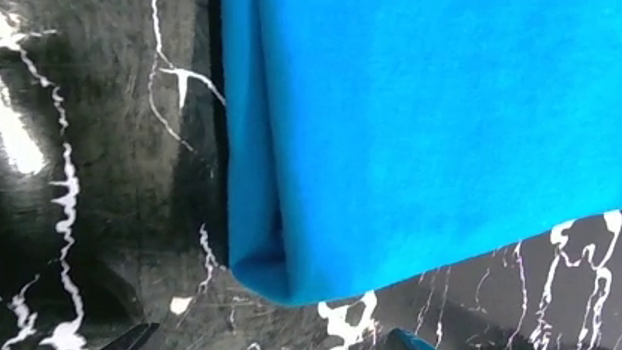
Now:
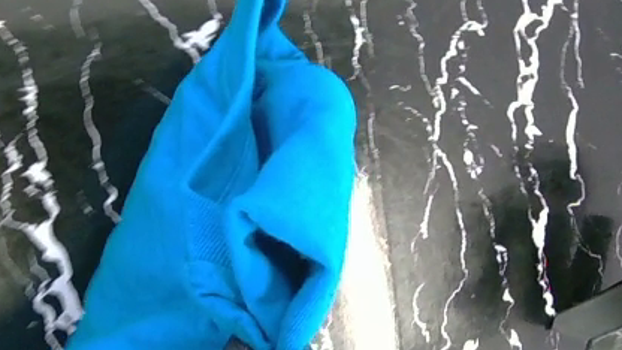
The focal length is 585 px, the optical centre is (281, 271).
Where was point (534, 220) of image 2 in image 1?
out of view
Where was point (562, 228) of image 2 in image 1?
out of view
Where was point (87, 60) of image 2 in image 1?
out of view
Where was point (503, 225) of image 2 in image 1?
out of view
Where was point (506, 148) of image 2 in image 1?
out of view
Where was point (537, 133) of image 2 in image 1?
out of view
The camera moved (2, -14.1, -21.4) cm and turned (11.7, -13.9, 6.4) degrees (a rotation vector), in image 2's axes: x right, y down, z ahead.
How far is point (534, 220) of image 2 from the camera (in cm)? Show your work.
In image 1: out of view, so can't triangulate
Depth ≈ 41.1 cm
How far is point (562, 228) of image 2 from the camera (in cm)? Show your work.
In image 1: out of view, so can't triangulate
Depth ≈ 42.2 cm
